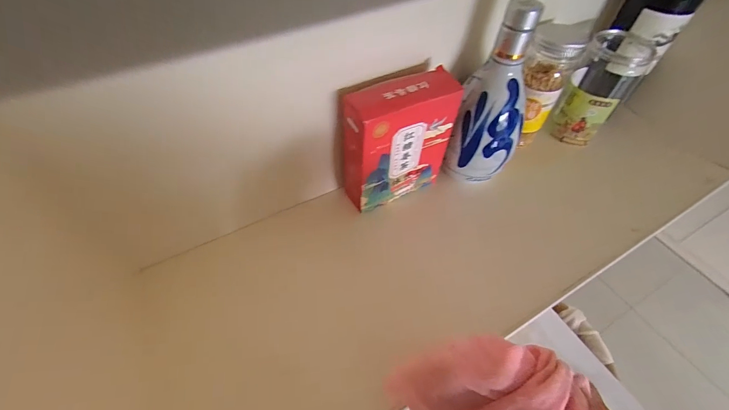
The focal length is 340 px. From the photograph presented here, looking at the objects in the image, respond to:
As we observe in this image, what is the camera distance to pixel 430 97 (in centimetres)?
32.6

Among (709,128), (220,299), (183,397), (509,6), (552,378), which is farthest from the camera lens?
(709,128)

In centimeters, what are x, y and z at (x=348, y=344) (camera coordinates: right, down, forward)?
(-2.1, 18.4, 45.1)

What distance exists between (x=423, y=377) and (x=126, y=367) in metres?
0.268

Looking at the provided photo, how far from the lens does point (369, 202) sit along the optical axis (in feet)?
1.287

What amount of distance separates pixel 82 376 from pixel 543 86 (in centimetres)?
54.2

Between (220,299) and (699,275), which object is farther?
(699,275)

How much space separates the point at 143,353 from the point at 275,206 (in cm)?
18.8

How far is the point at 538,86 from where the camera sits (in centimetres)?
41.1

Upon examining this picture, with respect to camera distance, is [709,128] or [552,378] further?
[709,128]

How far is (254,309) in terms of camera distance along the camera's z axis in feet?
1.359

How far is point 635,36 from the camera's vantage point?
408mm

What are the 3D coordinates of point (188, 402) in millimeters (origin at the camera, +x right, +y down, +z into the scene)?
(-176, 198, 345)

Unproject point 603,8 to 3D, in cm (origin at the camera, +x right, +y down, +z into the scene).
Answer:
(31.0, -25.5, 44.6)

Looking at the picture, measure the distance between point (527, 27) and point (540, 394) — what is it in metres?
0.297

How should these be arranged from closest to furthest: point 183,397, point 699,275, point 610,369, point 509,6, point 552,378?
point 552,378
point 509,6
point 183,397
point 610,369
point 699,275

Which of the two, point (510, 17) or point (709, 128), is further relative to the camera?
point (709, 128)

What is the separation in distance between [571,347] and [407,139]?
0.940 metres

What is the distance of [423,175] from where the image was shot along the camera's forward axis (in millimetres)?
413

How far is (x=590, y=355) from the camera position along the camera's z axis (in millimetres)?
960

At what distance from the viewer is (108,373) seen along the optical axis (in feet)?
0.973

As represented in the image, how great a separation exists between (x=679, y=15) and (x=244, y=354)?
0.641m

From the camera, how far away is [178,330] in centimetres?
35.5
